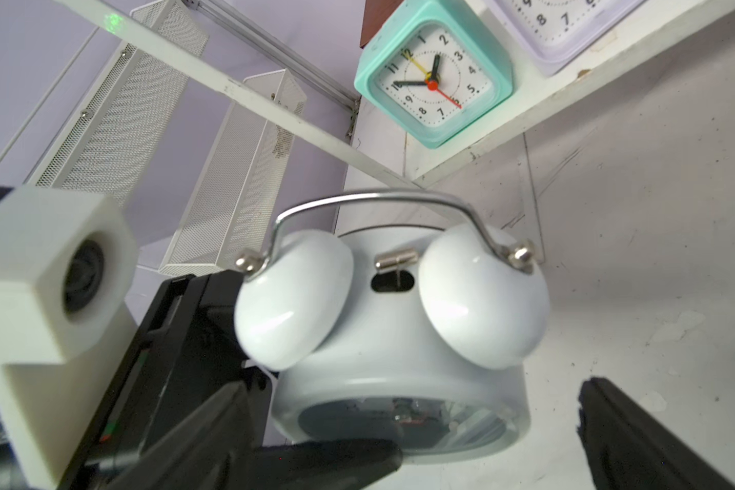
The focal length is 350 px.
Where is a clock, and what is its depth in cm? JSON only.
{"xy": [434, 69], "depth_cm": 17.0}
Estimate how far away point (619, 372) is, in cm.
23.9
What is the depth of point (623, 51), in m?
0.139
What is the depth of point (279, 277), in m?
0.087
